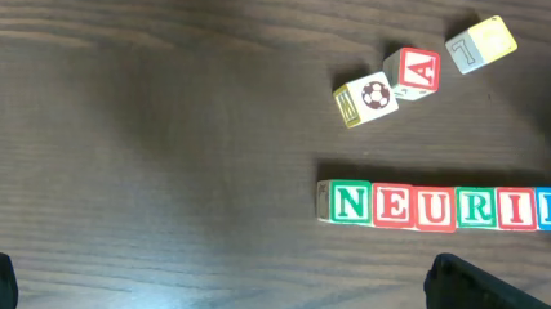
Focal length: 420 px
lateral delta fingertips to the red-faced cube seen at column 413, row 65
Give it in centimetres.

Right 14.3 cm.

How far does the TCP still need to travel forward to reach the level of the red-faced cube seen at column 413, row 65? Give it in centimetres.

Approx. 22.5 cm.

